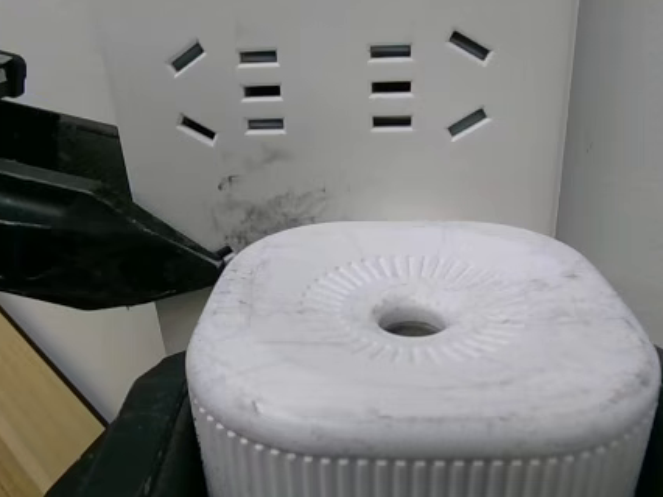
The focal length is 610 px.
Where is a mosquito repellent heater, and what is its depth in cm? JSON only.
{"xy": [419, 415], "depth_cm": 6.0}
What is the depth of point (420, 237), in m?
0.10
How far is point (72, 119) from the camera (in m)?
0.15
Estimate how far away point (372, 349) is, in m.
0.07
